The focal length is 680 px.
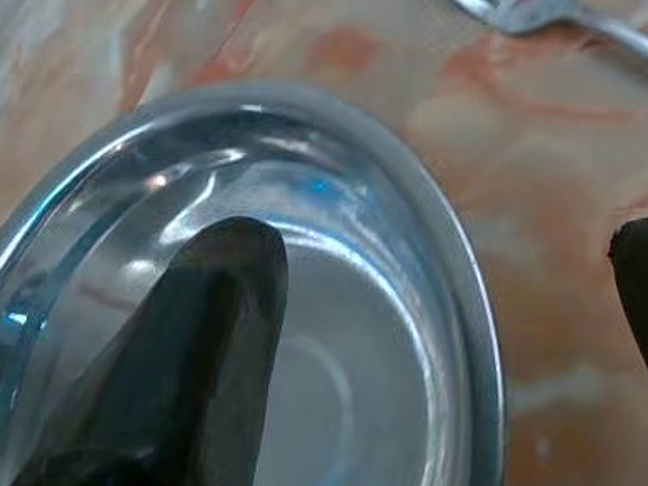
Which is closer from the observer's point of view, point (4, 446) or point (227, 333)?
point (227, 333)

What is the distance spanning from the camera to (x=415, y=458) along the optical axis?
0.478 ft

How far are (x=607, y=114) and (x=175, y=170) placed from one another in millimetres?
105

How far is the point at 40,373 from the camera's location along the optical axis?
0.574ft

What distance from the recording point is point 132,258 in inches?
7.09

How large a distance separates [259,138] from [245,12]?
79 millimetres

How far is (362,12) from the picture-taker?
19.0cm

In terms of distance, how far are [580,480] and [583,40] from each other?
3.87 inches

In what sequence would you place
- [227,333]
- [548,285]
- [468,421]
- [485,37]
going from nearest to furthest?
[227,333] < [468,421] < [548,285] < [485,37]

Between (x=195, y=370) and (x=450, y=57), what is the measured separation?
0.429ft

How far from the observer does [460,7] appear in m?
0.17

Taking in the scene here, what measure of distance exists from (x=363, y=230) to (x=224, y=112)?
4.3 cm

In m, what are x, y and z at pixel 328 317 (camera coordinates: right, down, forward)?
(0.001, 0.018, 0.165)

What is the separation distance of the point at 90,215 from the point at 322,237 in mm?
59

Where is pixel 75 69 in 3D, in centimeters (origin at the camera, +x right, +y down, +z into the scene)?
(-9.4, -6.6, 25.2)

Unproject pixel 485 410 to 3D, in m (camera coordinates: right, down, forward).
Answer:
(0.026, 0.027, 0.110)

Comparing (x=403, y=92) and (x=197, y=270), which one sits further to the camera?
(x=403, y=92)

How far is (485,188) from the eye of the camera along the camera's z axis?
0.16 m

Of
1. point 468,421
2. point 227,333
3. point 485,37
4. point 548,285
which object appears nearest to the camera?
point 227,333

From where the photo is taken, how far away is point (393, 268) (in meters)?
0.16

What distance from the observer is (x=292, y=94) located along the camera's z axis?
0.14m

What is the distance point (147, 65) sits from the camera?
0.23 meters

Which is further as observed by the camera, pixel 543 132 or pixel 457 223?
pixel 543 132
